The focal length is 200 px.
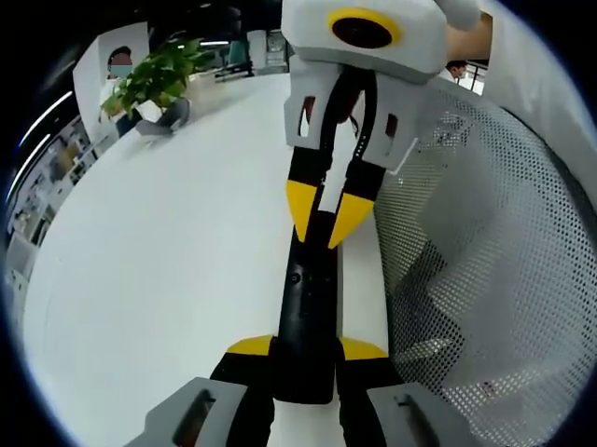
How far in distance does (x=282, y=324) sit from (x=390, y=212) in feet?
0.502

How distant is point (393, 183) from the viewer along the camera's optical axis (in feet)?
0.659

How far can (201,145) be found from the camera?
308 millimetres

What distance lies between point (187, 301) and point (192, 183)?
0.172m

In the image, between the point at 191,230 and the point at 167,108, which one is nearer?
the point at 191,230

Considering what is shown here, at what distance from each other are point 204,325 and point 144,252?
12.5 centimetres

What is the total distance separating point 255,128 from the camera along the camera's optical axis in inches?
13.12

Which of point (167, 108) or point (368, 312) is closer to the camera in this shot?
point (368, 312)

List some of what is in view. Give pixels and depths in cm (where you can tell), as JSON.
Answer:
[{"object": "mesh sleeve", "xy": [485, 242]}, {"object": "black remote", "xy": [308, 317], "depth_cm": 12.8}, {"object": "white table", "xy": [159, 261], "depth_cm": 16.3}, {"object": "potted plant", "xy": [154, 88]}]

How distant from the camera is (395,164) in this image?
105 millimetres

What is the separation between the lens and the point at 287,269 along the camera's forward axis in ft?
0.490

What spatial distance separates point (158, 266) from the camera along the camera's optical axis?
159 millimetres

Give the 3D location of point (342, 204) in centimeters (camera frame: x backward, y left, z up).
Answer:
(-12.4, -2.2, 2.3)

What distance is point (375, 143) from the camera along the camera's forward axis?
0.330ft

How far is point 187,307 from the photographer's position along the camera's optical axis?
13.7cm

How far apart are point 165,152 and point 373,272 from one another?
457 millimetres

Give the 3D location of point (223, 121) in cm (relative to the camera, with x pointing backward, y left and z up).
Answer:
(-38.2, 20.6, 28.8)
